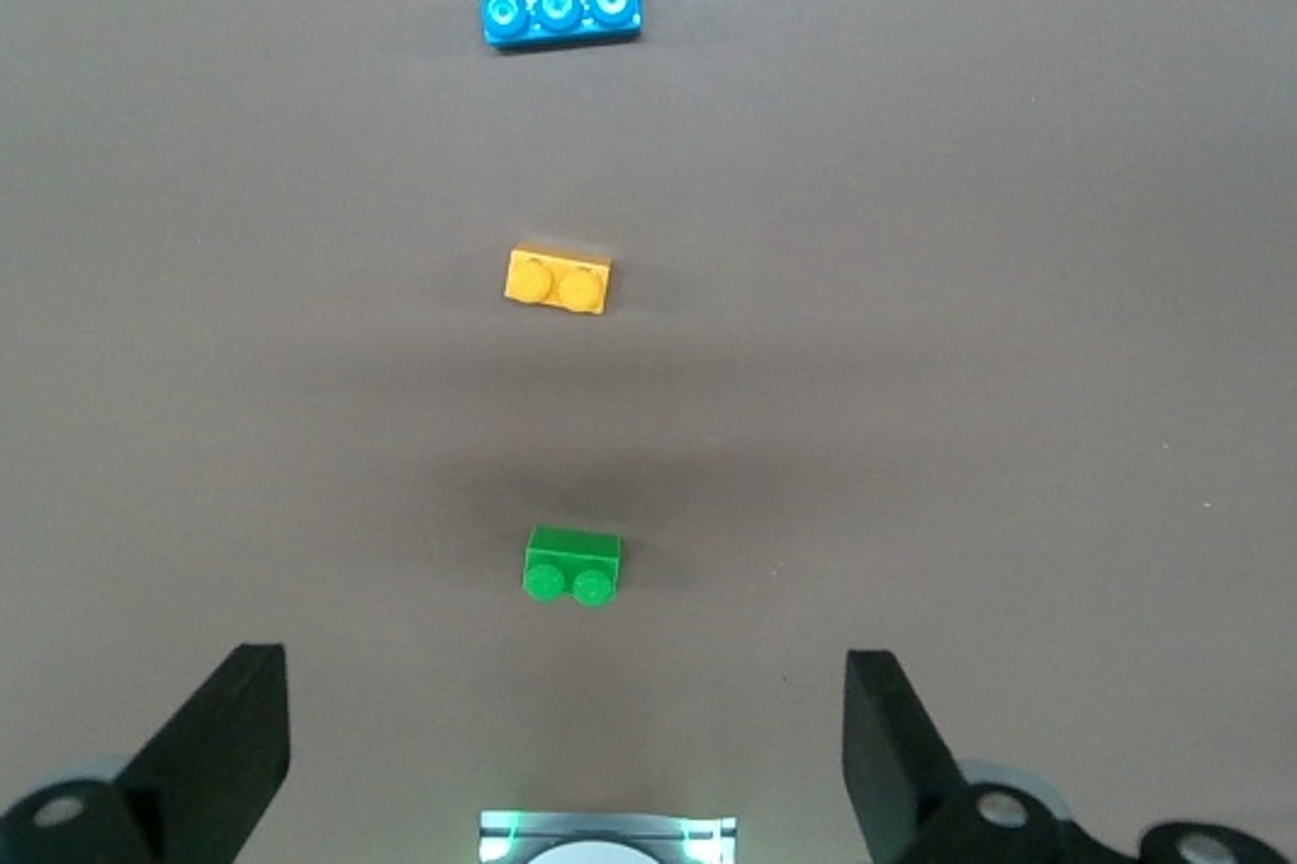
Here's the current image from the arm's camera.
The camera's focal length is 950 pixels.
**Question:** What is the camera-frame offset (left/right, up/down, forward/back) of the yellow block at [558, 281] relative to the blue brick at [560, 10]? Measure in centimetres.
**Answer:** left by 0.4 cm, then down by 15.7 cm, then forward by 4.2 cm

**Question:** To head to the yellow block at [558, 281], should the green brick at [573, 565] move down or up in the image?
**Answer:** up

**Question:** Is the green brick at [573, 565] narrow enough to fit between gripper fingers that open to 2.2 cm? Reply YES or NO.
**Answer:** NO

